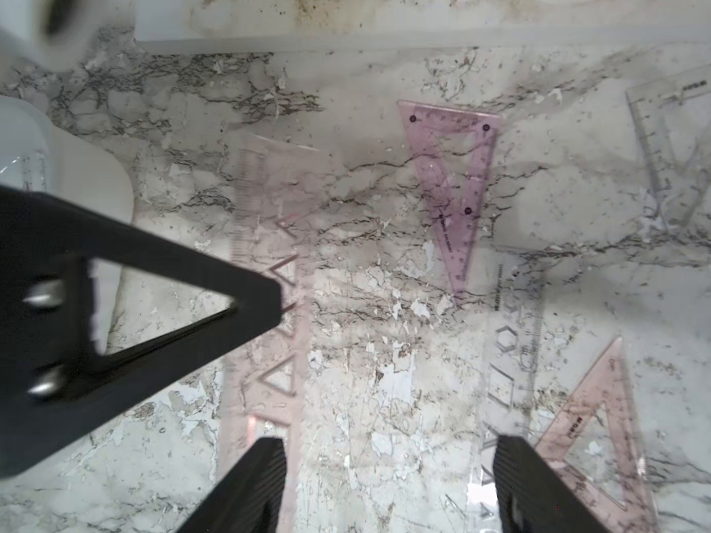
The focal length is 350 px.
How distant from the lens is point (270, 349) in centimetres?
24.1

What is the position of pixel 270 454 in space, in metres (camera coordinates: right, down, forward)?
(-0.021, 0.044, 0.089)

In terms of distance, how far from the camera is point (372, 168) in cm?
23.0

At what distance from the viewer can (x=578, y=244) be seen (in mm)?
193

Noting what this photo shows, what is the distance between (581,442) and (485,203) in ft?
0.458

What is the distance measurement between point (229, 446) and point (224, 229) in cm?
14.2

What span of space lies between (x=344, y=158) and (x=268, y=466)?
0.616 feet

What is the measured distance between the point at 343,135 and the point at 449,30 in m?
0.088

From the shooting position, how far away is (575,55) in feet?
0.650

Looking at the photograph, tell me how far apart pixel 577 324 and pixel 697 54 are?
158mm

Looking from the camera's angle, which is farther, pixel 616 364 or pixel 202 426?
pixel 202 426

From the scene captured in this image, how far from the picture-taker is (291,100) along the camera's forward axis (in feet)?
0.816

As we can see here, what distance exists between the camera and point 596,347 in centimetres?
18.7

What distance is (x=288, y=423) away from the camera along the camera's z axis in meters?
0.235

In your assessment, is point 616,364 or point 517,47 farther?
point 517,47

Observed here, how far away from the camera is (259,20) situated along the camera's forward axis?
0.242 meters

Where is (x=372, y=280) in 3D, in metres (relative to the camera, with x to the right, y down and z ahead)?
(0.012, 0.008, 0.225)

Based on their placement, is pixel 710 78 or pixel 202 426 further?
pixel 202 426

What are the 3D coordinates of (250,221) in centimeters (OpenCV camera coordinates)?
(-7.4, -3.0, 25.2)

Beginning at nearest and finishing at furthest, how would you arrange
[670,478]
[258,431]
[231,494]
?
1. [231,494]
2. [670,478]
3. [258,431]

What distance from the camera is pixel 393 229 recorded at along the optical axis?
0.223m

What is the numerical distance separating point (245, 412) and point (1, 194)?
201mm

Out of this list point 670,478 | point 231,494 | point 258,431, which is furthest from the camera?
point 258,431
